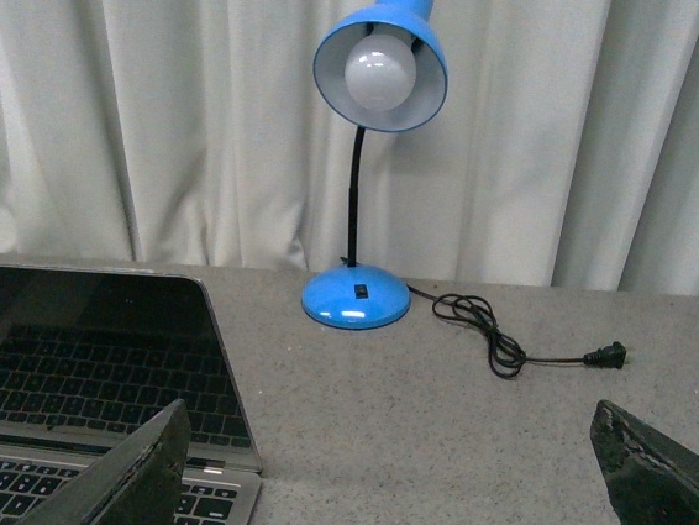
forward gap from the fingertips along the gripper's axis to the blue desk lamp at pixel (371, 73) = 36 centimetres
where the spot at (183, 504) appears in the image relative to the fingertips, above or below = below
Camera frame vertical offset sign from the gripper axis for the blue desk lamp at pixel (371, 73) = up
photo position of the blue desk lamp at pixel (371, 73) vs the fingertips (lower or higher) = higher
